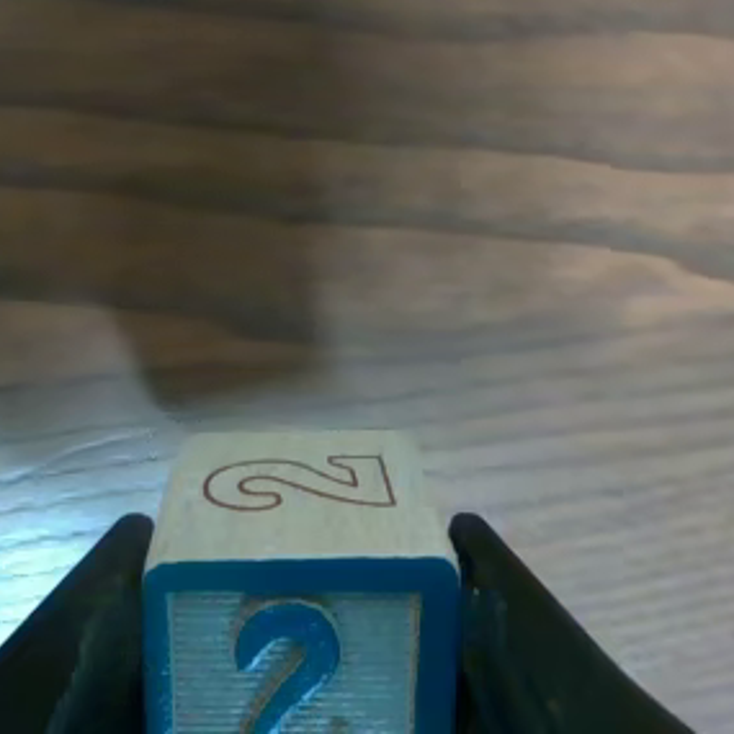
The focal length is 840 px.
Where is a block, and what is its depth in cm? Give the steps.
Location: (300, 567)
Edge pixels: (145, 582), (459, 582)
Span in the image = 459 - 145 = 314 px
True span: about 2.9 cm
Depth = focal length * true span / span in the image = 840 * 2.9 / 314 = 7.8 cm
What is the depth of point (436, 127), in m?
0.143
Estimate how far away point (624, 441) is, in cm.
15.6
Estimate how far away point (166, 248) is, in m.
0.135
